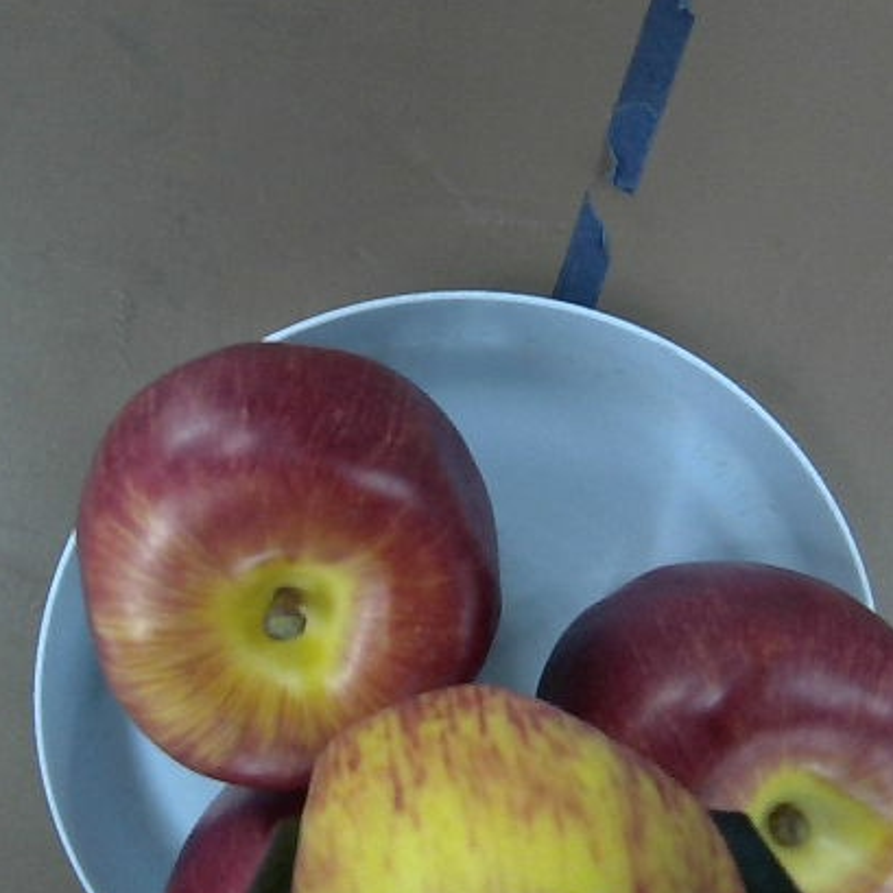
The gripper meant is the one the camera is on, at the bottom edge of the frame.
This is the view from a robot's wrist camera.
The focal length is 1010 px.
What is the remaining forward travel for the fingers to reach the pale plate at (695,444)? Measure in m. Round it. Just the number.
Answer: 0.06
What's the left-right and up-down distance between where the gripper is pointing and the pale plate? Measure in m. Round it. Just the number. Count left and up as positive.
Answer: -0.04, +0.06
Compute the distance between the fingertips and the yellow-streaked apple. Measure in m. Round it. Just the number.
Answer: 0.06
